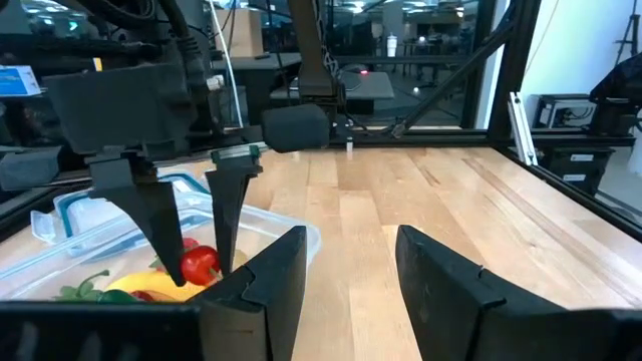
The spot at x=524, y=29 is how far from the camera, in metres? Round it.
0.57
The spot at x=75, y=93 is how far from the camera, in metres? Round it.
0.13
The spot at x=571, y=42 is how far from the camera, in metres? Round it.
2.82
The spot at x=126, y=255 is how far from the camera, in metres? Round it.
0.33
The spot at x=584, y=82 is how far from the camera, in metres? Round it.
2.97
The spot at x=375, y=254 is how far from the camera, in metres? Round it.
0.33
